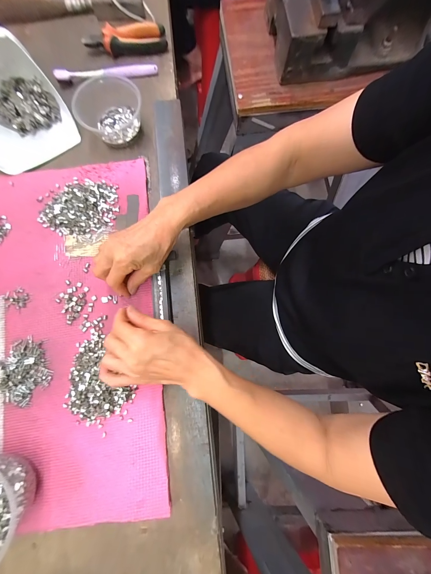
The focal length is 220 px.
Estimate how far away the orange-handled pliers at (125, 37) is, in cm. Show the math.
Edge pixels: (82, 41), (166, 37)
Actual size across the view ≈ 15.9 cm
Size in pixels = sqrt((166 - 82)^2 + (41 - 37)^2) = 84 px
Distance = focal length * actual size / size in pixels = 220 * 15.9 / 84 = 41.6 cm
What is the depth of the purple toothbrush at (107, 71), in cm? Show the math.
Edge pixels: (54, 77), (157, 70)
Actual size across the view ≈ 19.1 cm
Size in pixels = sqrt((157 - 54)^2 + (77 - 70)^2) = 103 px
Distance = focal length * actual size / size in pixels = 220 * 19.1 / 103 = 40.8 cm
